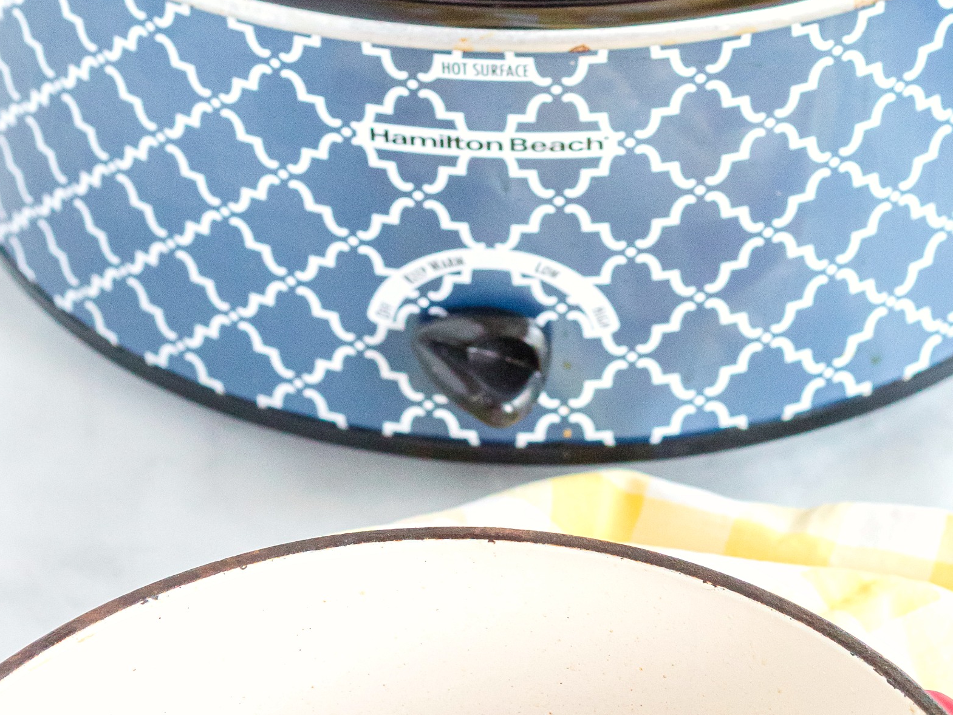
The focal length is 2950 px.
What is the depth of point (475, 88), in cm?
80.8
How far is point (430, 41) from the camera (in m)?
0.797
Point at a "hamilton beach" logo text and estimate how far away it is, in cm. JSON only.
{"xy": [485, 142], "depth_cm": 82.2}
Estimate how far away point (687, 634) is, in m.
0.712
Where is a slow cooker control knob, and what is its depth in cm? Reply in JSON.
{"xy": [485, 362], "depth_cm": 87.5}
